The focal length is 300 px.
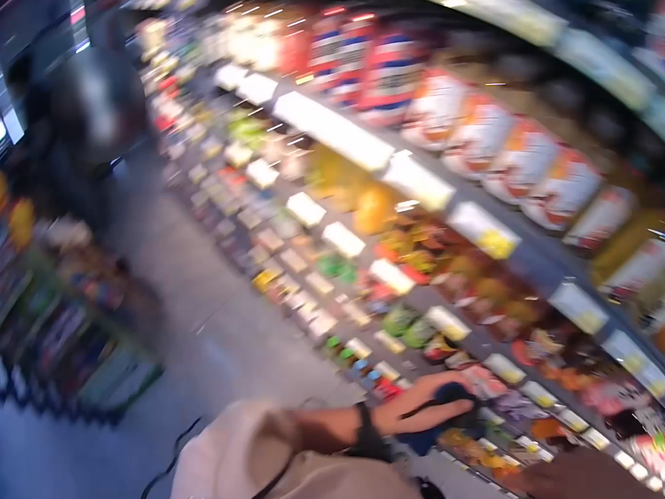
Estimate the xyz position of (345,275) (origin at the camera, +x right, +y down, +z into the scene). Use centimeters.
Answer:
(3.5, 7.3, 82.7)

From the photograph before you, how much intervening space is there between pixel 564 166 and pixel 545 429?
0.720 metres

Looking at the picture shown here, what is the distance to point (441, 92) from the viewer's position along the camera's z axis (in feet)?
1.057

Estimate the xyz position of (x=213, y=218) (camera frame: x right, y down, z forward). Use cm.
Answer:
(-68.1, -17.6, 159.9)

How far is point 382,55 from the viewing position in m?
0.337

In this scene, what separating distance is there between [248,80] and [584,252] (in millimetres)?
674

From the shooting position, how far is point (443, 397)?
35.5 cm

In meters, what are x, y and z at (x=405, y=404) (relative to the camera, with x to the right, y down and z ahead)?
(0.094, 0.215, 0.365)

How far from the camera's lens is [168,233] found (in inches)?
68.33

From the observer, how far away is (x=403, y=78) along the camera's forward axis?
13.57 inches

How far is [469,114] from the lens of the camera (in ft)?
1.033

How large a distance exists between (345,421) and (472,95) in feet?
1.497

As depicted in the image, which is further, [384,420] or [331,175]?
[331,175]

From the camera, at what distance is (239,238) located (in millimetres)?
1504

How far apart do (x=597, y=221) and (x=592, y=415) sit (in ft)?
1.497

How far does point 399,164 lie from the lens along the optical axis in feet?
1.348

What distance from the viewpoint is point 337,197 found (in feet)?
2.104

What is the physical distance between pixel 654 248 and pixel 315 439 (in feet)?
1.621

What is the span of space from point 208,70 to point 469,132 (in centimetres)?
61.7
